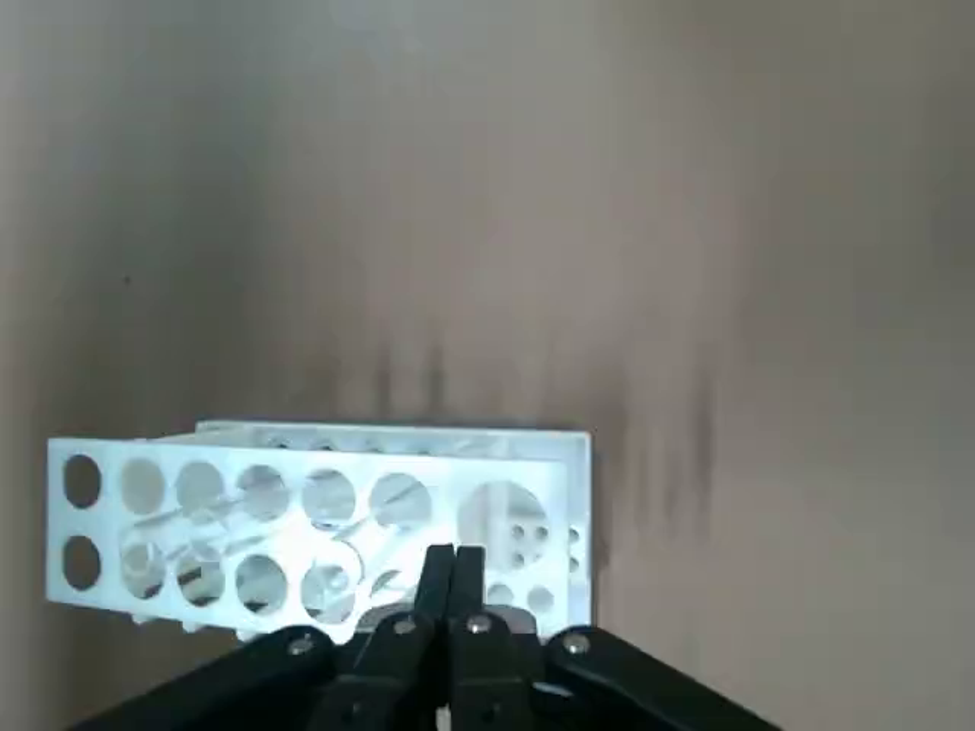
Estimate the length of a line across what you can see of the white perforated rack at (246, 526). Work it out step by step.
True span ≈ 23.8 cm
Opposite edges: (47, 526), (588, 535)
Span in pixels = √((588 − 47)² + (535 − 526)²) = 541 px
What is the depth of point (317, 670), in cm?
9.9
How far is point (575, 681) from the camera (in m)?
0.099
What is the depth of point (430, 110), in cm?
30.9
